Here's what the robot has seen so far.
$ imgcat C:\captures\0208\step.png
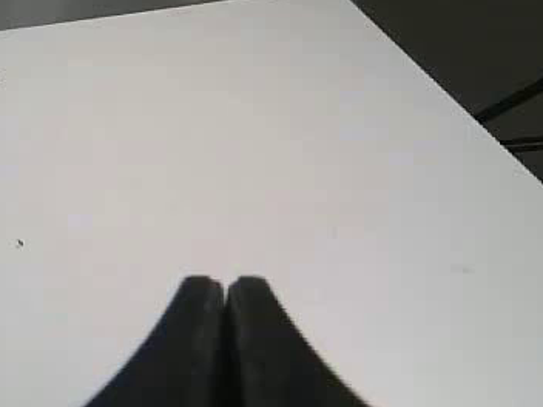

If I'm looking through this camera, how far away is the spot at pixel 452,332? 33.4 cm
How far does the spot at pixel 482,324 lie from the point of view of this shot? 33.8 cm
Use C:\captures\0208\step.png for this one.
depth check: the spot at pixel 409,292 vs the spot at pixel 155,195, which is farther The spot at pixel 155,195
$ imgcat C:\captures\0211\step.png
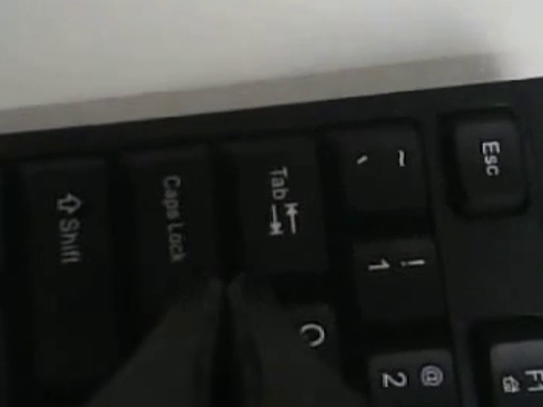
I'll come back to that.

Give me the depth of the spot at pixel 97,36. 15.4 cm
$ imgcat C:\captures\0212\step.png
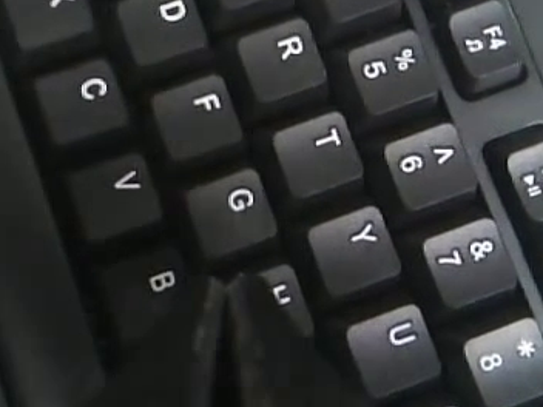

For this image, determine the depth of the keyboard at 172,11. 14.0 cm
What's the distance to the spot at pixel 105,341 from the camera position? 13.6 cm
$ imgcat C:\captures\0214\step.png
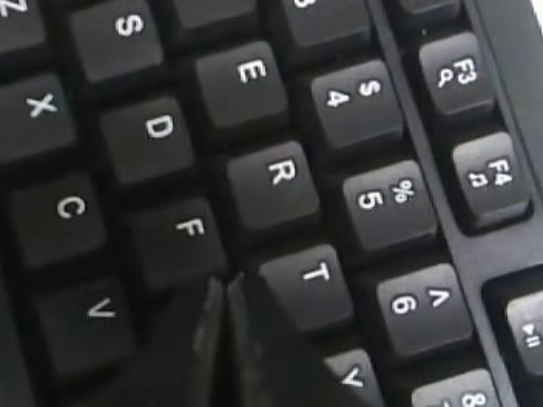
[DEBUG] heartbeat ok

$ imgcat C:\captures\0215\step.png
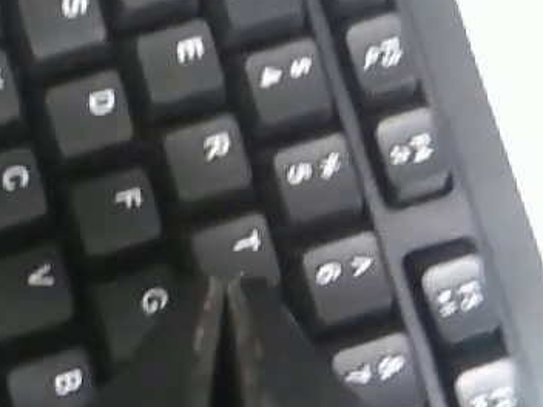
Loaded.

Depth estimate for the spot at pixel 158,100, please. 14.1 cm
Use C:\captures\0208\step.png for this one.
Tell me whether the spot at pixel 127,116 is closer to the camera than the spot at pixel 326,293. No
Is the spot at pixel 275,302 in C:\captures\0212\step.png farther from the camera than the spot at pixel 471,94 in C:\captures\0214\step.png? No
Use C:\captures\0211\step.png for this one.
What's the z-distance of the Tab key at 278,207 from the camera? 13.5 cm
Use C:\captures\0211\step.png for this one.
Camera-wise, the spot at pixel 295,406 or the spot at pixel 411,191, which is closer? The spot at pixel 295,406
